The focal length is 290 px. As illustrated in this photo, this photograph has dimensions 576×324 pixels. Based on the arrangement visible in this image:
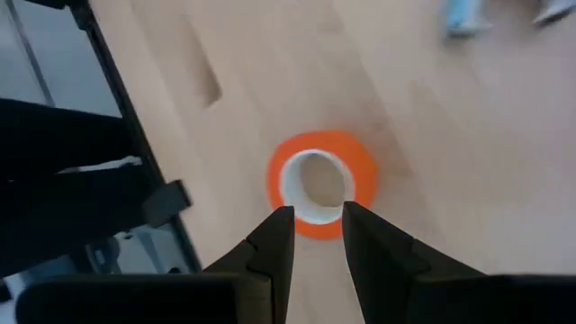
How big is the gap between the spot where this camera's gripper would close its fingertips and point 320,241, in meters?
0.089

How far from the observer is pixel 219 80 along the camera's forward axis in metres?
0.208

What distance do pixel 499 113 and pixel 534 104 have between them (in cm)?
1.3

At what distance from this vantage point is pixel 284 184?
0.168m

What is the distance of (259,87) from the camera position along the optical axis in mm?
193

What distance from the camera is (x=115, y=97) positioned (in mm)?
263

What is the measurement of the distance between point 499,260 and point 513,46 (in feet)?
0.343

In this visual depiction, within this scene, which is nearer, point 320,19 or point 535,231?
point 535,231

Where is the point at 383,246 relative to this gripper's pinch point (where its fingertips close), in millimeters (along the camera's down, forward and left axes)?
(1, -40, -12)

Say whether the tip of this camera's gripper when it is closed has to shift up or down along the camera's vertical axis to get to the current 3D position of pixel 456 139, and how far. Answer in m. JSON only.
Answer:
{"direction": "up", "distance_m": 0.031}

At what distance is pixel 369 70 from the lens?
160mm

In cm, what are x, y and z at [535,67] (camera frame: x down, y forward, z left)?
(-4.3, 12.8, -11.0)

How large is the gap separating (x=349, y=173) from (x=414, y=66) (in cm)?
6.5

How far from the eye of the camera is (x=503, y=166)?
13.9 centimetres

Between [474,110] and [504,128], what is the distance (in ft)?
0.051

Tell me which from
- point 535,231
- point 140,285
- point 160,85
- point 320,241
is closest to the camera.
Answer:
point 140,285

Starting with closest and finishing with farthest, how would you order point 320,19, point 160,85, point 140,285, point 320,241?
point 140,285 → point 320,19 → point 320,241 → point 160,85

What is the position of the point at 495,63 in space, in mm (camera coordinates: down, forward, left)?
(-47, 134, -97)

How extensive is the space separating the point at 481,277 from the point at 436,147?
0.126 m

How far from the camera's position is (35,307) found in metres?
0.035

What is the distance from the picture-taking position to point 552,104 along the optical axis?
5.02 inches

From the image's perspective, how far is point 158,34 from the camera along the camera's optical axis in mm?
227

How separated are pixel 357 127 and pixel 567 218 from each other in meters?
0.106

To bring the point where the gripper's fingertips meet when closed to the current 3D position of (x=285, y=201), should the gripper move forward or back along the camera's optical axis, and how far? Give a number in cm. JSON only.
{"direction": "forward", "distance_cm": 5.9}

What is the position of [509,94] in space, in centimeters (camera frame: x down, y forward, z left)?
(-3.2, 13.4, -10.3)

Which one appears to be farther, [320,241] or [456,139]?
[320,241]

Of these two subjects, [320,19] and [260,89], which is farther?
[260,89]
